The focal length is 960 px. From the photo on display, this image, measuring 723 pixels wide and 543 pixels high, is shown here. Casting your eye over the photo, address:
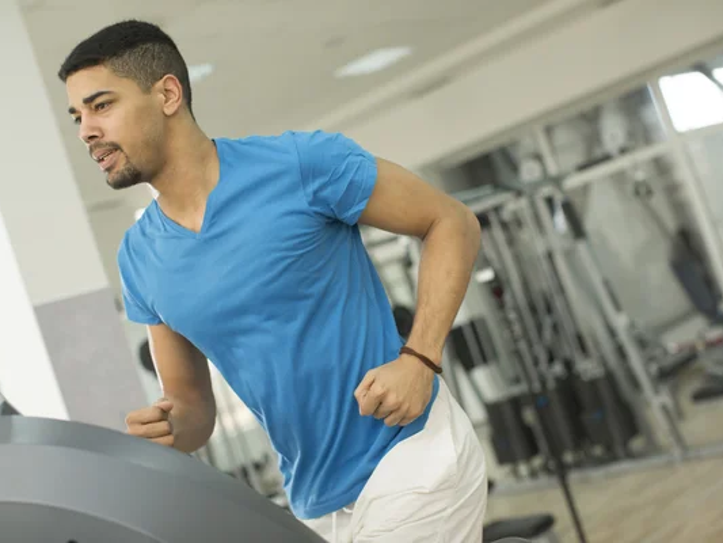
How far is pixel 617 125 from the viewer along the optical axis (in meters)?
8.57

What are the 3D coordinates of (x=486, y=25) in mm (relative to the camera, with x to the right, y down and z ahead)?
(986, -1945, 7615)

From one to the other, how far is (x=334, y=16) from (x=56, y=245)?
348cm

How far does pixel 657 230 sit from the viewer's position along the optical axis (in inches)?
353

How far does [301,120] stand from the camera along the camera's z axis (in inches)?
343

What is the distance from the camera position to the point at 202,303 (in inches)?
43.9

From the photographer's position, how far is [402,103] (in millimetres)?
9199

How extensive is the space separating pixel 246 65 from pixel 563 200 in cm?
229

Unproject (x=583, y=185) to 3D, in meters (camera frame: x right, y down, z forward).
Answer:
(2.09, -0.81, 9.08)

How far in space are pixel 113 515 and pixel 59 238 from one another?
262 cm

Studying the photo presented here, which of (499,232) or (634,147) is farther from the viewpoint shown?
(634,147)

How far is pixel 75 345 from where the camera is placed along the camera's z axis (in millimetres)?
3043

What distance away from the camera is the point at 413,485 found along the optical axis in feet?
3.64

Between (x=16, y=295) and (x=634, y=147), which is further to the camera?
(x=634, y=147)

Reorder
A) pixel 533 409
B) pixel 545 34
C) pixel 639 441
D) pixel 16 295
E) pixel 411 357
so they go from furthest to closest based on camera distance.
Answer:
pixel 545 34
pixel 639 441
pixel 533 409
pixel 16 295
pixel 411 357

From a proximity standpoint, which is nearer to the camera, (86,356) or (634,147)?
(86,356)

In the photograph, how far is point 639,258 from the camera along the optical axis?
9212mm

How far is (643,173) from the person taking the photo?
8656 millimetres

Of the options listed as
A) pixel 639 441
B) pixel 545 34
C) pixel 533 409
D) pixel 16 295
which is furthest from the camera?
pixel 545 34

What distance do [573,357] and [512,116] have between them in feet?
8.71

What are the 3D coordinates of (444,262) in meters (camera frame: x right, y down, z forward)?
(0.10, -0.01, 1.17)

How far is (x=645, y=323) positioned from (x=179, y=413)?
8.35 meters

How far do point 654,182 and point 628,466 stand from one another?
344cm
